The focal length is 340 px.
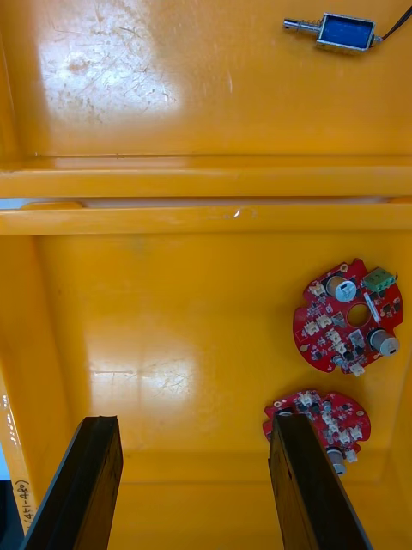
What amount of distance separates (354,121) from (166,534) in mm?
375

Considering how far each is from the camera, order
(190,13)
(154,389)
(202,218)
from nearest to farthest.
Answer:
(202,218), (190,13), (154,389)

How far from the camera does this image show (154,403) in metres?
0.306

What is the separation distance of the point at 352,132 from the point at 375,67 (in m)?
0.040

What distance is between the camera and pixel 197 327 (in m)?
0.278

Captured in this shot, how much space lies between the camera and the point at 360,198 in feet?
0.595

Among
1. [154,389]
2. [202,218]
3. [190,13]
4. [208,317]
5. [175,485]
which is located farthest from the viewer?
[175,485]

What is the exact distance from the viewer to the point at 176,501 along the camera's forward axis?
325 millimetres

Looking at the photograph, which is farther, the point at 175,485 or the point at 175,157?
the point at 175,485

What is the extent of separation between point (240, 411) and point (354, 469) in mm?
132

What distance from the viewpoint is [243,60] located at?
0.704ft

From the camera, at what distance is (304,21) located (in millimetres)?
206

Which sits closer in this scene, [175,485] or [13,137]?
[13,137]

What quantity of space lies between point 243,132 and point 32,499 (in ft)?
1.045

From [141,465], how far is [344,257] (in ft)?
0.901

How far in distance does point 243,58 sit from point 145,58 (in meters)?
0.063

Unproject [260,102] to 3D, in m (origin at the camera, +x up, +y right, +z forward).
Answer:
(0.109, 0.042, 0.222)

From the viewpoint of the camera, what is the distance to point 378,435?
12.34 inches

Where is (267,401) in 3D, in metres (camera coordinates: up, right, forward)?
(-0.121, 0.062, 0.301)

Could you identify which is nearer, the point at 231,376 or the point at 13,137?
the point at 13,137

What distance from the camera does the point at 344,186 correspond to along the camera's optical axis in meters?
0.177

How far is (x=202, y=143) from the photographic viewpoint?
232 millimetres

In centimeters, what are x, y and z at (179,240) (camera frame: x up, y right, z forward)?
(2.0, -1.3, 25.4)
